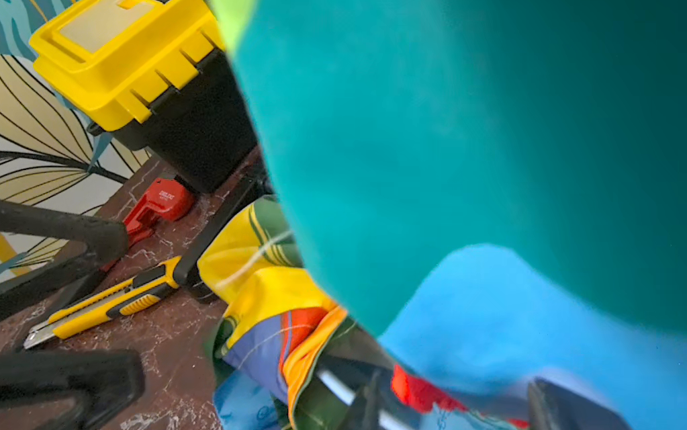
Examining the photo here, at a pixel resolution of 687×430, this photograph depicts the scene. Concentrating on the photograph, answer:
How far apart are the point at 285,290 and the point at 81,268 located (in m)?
0.094

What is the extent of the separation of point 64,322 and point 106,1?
0.999ft

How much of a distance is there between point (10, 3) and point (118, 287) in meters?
0.316

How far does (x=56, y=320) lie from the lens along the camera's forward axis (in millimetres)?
541

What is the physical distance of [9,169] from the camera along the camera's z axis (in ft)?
2.066

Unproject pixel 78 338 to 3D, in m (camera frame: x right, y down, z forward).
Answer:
(-0.250, 0.108, 0.543)

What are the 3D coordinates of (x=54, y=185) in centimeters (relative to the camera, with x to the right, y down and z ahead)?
(-34.6, -4.2, 66.7)

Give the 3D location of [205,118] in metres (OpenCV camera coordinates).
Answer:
(-0.139, -0.098, 0.517)

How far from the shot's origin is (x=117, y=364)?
0.155m

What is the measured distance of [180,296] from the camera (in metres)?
0.518

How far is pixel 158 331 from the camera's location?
1.660ft

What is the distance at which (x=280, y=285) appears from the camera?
0.706 ft

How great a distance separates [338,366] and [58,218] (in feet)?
0.445

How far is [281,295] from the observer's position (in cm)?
21.1

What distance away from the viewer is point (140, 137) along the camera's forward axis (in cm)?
48.3

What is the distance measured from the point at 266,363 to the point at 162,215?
0.411 metres

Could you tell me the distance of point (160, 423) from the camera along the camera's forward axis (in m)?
0.453
